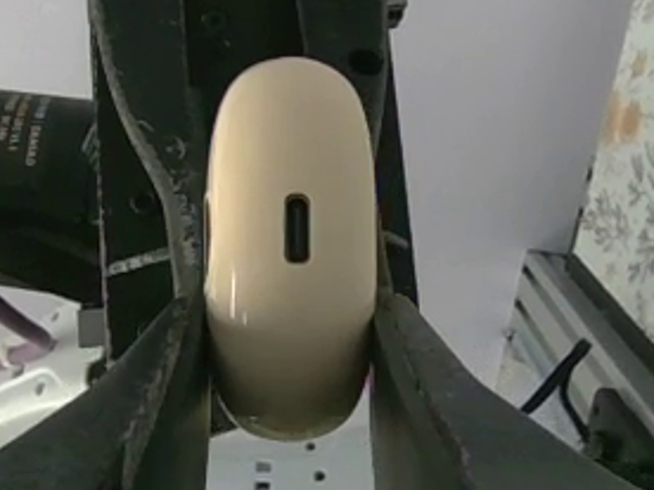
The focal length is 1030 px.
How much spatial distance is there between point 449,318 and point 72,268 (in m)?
0.567

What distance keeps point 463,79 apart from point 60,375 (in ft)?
1.527

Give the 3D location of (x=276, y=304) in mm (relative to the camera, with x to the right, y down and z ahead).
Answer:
(-6, 7, 129)

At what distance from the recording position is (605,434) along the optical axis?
24.29 inches

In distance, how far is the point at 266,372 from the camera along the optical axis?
13.1 cm

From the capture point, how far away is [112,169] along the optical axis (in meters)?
0.232

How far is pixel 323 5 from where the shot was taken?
9.08 inches

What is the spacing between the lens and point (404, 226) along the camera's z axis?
0.239 meters

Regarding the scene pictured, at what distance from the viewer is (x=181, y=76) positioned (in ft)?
0.708

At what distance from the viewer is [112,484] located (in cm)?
8.0

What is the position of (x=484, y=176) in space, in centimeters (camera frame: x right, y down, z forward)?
(12.5, -5.5, 81.8)

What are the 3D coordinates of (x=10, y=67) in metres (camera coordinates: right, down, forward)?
(-0.239, -0.134, 0.760)

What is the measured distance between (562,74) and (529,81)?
0.026m

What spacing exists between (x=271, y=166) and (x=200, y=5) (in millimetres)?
124

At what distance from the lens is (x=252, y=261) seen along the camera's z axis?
13.0cm

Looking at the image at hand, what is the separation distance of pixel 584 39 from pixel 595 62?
22 mm

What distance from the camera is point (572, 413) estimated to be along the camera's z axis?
2.096 feet

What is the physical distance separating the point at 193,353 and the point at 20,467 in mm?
36
